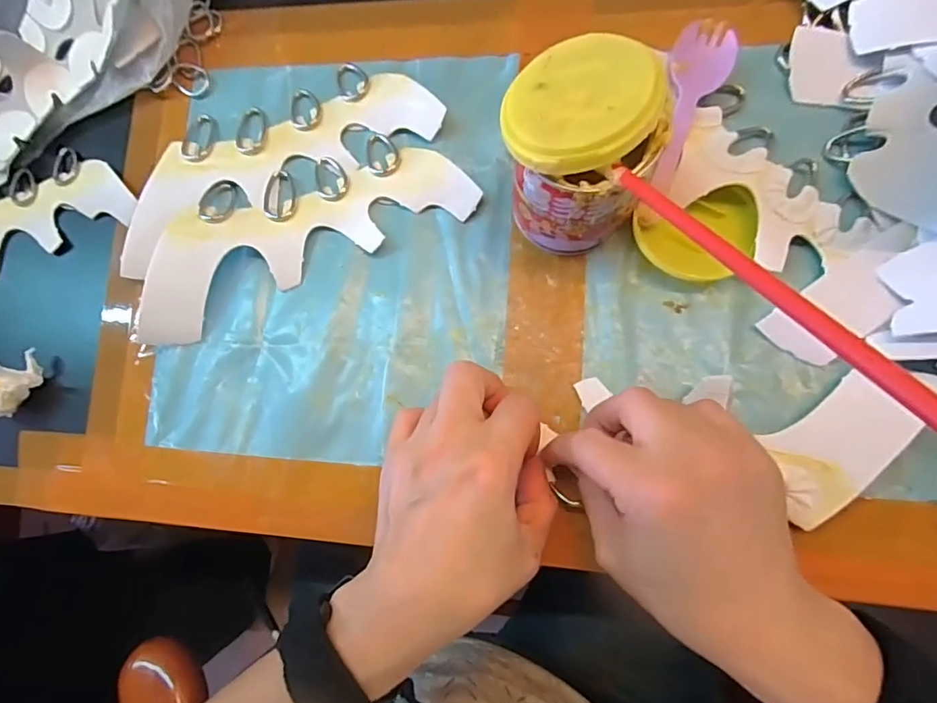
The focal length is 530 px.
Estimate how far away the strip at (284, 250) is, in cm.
31.5
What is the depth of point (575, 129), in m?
0.222
